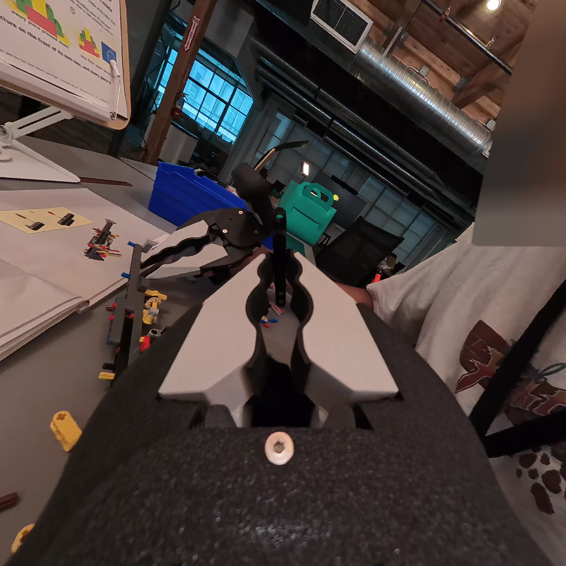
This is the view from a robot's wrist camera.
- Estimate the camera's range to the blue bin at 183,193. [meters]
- 0.498 meters
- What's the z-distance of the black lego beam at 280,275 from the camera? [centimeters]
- 14.1 centimeters
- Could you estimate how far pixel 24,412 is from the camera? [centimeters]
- 14.5 centimeters
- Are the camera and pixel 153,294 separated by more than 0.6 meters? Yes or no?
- No
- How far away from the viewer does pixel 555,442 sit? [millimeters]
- 189 millimeters
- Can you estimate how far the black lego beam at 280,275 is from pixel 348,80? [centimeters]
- 593.6 centimeters
